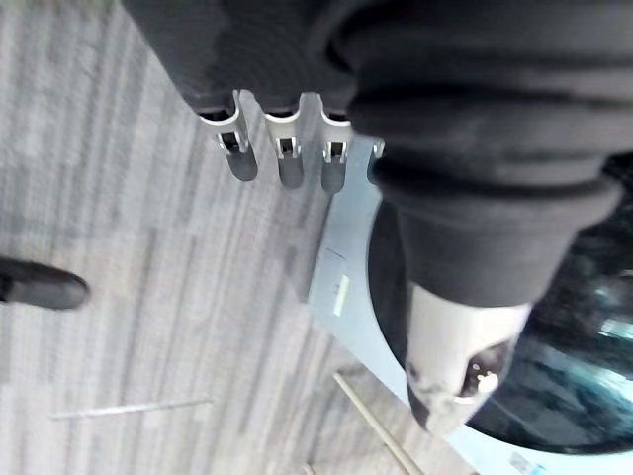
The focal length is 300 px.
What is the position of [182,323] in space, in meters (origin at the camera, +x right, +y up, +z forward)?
(-0.302, -0.162, 0.631)

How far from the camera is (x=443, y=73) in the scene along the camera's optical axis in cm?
6.2

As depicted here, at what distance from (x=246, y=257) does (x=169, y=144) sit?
0.861ft

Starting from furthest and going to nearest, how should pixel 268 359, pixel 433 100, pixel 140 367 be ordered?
pixel 268 359
pixel 140 367
pixel 433 100

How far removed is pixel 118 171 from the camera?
498mm

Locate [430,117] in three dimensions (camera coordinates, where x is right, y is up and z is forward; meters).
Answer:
(0.023, 0.028, 0.064)

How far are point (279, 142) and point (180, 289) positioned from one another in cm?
54.3

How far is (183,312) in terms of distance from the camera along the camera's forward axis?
0.625 metres

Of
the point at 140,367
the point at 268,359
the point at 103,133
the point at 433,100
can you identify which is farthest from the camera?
the point at 268,359

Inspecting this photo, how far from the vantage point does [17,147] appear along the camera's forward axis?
0.426 m

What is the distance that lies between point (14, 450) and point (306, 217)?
2.360ft

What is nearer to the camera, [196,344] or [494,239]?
[494,239]

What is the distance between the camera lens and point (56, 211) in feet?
1.554

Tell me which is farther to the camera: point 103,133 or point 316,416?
point 316,416

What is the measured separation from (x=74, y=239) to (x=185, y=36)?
0.583m

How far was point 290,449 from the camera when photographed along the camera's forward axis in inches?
35.80

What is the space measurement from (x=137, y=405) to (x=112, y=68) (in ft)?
2.104

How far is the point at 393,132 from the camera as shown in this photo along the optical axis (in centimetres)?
7.2

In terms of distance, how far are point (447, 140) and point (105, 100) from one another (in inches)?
22.66

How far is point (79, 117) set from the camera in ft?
1.480

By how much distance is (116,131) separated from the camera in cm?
47.9

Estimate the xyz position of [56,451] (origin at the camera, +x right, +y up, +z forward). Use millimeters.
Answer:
(-532, -406, 579)

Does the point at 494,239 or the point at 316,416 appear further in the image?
the point at 316,416
